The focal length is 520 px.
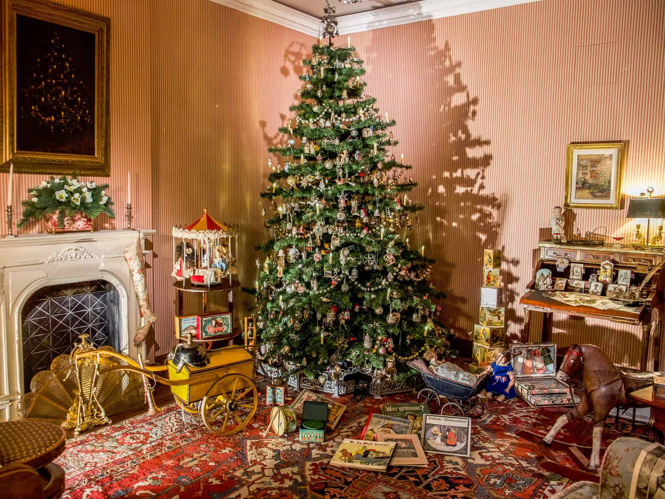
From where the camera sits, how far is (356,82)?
18.0ft

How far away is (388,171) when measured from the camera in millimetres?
6966

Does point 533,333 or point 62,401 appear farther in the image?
point 533,333

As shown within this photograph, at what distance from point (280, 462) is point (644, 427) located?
3.20m

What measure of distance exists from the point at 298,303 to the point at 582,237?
3.28 metres

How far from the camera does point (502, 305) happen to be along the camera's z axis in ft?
19.5

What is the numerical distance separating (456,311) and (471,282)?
0.45 m

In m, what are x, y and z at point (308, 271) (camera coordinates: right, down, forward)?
(-0.25, 0.22, 5.29)

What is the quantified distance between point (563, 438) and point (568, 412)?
38 centimetres

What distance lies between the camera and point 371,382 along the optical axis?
17.5ft

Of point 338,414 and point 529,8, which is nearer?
point 338,414

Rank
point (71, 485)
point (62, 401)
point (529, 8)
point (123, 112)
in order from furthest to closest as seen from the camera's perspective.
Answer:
point (529, 8) → point (123, 112) → point (62, 401) → point (71, 485)

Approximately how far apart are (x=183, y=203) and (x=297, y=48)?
9.48 ft

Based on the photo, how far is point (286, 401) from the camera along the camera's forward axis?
16.5ft

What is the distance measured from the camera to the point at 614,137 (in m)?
5.68

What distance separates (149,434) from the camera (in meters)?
4.27

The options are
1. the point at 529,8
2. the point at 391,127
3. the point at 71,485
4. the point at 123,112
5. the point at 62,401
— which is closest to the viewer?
the point at 71,485

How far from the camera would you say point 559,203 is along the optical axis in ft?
19.8

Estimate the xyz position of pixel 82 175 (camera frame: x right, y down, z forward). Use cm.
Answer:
(-232, -68, 476)

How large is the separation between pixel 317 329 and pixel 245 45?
375 centimetres

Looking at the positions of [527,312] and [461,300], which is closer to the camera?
[527,312]

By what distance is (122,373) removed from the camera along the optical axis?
4.65 m

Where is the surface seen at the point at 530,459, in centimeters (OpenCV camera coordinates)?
(152, 161, 404)
